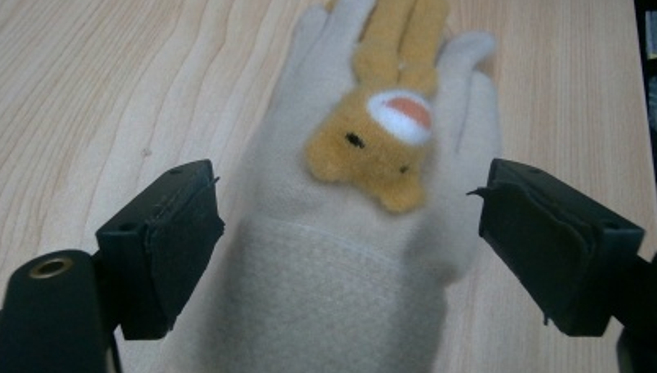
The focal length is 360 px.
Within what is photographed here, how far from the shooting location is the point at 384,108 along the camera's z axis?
0.10 meters

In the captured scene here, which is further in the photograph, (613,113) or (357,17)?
(613,113)

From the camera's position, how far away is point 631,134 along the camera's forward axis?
187mm

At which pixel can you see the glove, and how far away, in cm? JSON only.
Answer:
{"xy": [365, 236], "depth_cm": 10.7}

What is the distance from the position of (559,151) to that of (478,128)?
0.179 ft

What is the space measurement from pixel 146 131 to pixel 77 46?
0.217ft

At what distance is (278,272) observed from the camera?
0.10 m

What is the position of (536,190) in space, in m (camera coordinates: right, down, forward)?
(0.048, 0.001, 0.082)

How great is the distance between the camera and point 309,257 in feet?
0.33

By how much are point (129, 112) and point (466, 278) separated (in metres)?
0.17

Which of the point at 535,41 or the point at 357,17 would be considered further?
the point at 535,41

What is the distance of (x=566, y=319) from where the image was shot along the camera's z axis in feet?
0.24

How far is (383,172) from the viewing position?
0.11 m

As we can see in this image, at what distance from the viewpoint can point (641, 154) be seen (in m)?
0.18

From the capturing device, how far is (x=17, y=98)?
160 millimetres

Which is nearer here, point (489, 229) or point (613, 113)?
point (489, 229)

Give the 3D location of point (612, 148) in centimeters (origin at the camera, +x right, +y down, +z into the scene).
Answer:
(14.6, -2.0, 18.2)

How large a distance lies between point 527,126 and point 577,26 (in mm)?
94
